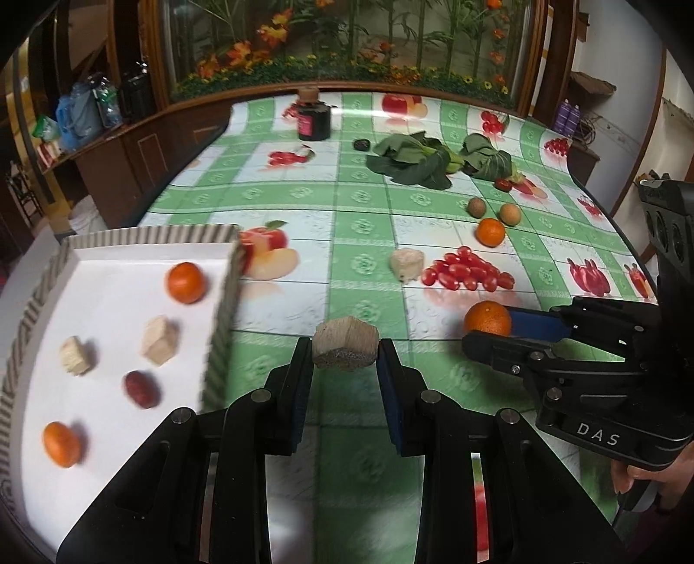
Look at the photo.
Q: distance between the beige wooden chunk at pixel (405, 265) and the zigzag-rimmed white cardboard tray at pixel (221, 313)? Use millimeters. 135 millimeters.
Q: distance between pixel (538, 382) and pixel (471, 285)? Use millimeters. 131 millimeters.
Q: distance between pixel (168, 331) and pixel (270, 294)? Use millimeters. 83 millimeters.
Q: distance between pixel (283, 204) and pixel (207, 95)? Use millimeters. 1129 millimeters.
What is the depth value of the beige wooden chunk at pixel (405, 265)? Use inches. 7.8 inches.
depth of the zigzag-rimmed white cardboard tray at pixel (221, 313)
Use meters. 0.154 meters.
